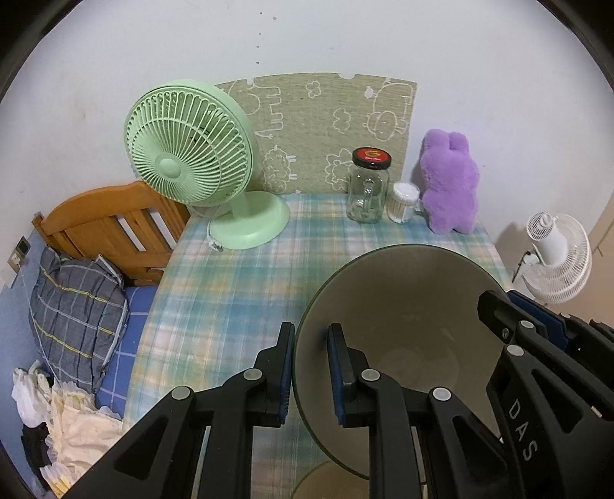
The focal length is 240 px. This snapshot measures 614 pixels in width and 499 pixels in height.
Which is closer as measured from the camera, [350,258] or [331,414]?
[331,414]

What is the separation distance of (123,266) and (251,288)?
30.20 inches

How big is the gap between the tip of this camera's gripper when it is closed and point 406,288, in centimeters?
6.4

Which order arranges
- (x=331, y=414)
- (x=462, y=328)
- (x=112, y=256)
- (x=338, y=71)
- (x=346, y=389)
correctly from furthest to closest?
(x=112, y=256)
(x=338, y=71)
(x=462, y=328)
(x=331, y=414)
(x=346, y=389)

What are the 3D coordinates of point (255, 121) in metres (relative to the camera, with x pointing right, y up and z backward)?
(-0.110, 0.298, -0.406)

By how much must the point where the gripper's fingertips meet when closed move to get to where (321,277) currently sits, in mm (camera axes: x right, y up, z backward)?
(20, 19, -261)

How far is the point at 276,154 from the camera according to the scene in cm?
47.0

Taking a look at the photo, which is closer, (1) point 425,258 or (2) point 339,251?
(1) point 425,258

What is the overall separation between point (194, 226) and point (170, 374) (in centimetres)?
32.9

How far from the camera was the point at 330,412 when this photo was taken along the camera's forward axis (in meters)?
0.100

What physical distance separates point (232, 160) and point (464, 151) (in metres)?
0.457

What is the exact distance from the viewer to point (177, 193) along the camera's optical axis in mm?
298

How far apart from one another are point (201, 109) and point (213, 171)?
0.083 m

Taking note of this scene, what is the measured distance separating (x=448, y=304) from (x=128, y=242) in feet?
2.997

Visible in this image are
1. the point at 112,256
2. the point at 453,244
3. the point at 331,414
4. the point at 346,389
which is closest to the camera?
the point at 346,389

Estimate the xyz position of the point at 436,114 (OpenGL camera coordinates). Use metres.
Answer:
(0.265, 0.320, -0.362)

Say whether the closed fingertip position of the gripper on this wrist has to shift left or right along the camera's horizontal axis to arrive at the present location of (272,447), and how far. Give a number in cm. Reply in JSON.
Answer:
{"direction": "left", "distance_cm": 4.7}

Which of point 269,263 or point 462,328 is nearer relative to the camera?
point 462,328

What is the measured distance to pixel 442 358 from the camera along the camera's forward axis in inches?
5.27

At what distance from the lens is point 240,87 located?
1.126 feet

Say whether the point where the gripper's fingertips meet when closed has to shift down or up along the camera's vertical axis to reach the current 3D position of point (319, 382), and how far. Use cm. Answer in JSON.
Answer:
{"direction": "down", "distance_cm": 2.1}

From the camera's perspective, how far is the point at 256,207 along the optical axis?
0.482 metres

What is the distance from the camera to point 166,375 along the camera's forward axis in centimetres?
28.9

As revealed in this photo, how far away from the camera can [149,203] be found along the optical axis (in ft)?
1.681

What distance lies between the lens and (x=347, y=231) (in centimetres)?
45.6

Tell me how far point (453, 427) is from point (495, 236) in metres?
0.833

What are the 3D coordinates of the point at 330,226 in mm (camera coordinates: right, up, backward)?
(42, 82, -464)
